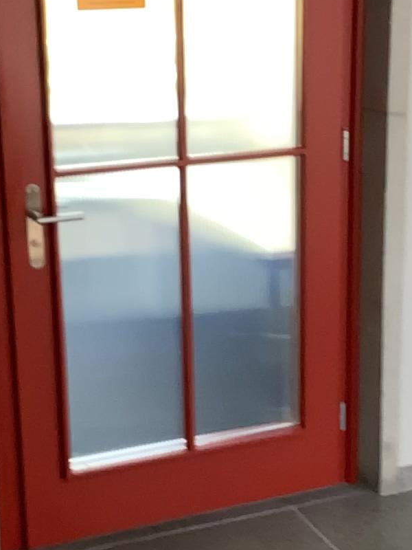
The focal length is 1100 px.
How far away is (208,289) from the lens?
3225mm

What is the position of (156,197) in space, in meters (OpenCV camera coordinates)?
(-0.14, -0.22, 3.09)

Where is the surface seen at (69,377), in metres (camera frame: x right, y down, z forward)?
(-0.39, 0.29, 3.13)

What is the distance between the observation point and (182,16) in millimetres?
2956

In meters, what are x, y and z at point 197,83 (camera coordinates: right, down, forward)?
(-0.02, -0.53, 3.03)

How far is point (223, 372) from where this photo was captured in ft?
10.9

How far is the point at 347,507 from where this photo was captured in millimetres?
3446

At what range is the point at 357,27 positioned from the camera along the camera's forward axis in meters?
3.22

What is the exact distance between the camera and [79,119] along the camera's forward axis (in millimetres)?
2949

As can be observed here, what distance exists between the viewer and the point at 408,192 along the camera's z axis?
11.0 ft

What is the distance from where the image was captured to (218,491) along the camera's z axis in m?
3.42

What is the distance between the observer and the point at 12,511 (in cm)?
315
